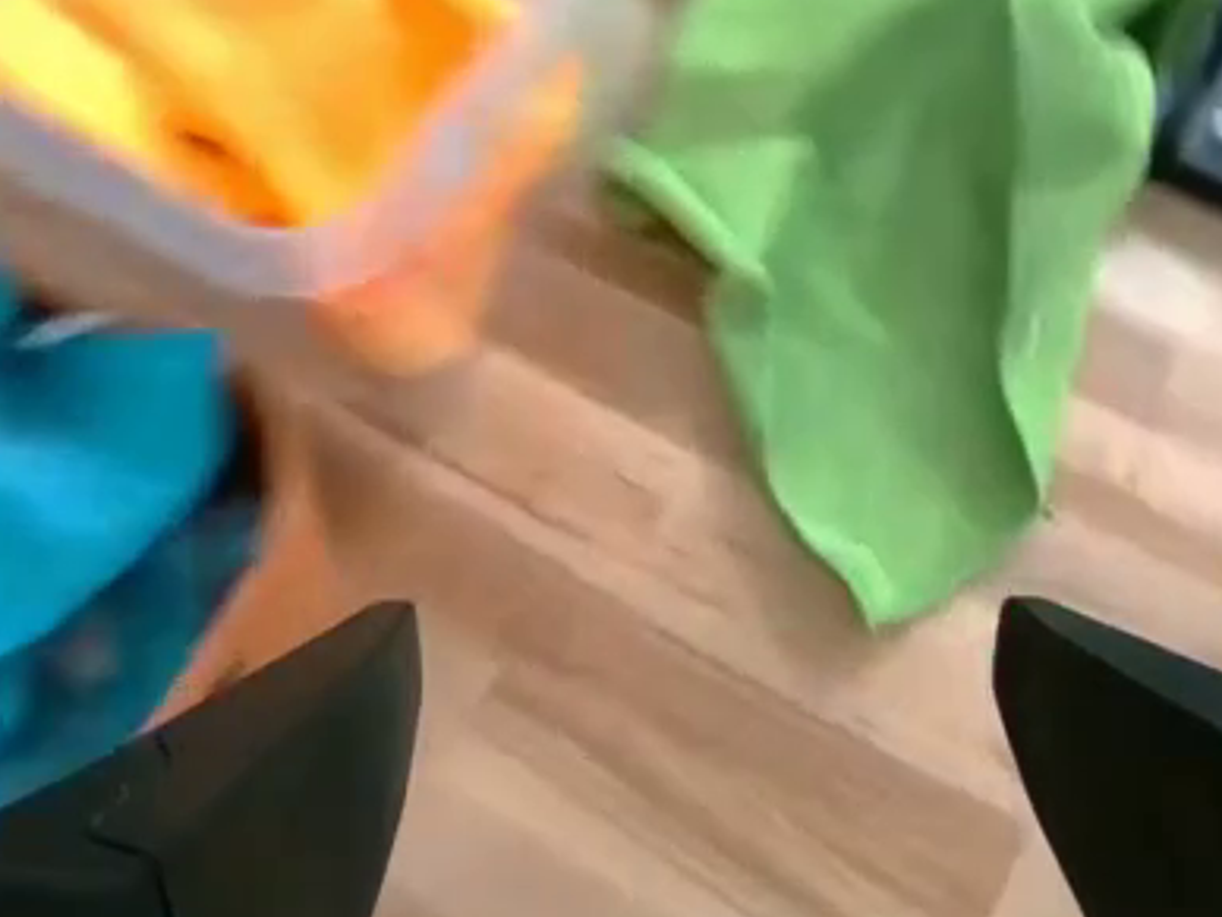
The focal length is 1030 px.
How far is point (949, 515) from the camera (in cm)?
34.8
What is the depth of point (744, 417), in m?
0.36
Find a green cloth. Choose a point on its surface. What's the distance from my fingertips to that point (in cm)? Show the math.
Where the fingertips would meet: at (724, 646), depth ≈ 10.9 cm
Green cloth: at (883, 152), depth ≈ 37.1 cm
Forward = object depth - fingertip depth = 37.1 - 10.9 = 26.2 cm
Right of the fingertips ≈ 8.3 cm
Down from the fingertips ≈ -13.5 cm
Distance = √(forward² + right² + down²) = √(26.2² + 8.3² + (-13.5)²) = 30.6 cm
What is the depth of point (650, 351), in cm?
38.2
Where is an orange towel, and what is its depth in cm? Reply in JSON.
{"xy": [240, 36], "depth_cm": 27.5}
